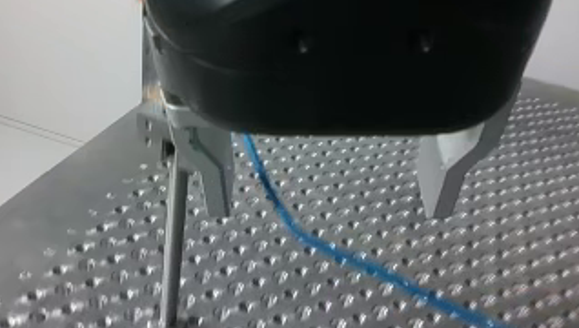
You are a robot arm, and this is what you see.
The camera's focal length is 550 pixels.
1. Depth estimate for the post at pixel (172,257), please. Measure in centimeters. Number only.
25.0
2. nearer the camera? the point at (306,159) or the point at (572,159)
point at (306,159)
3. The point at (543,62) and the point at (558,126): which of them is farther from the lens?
point at (543,62)
